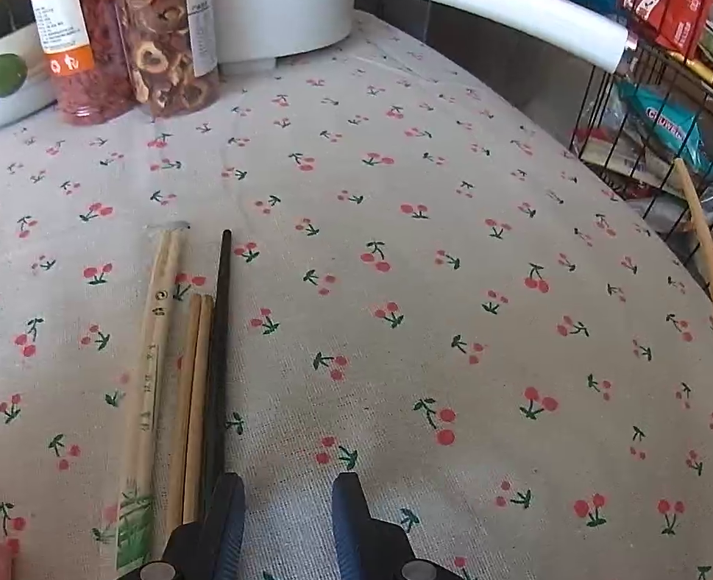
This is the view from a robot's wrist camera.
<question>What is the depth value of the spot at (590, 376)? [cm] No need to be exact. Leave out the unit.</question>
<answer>17</answer>
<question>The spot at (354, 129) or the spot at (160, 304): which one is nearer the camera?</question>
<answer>spot at (160, 304)</answer>
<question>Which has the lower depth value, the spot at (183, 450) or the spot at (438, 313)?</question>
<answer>spot at (183, 450)</answer>
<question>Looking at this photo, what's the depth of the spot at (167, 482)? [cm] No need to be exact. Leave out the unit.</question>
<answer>12</answer>
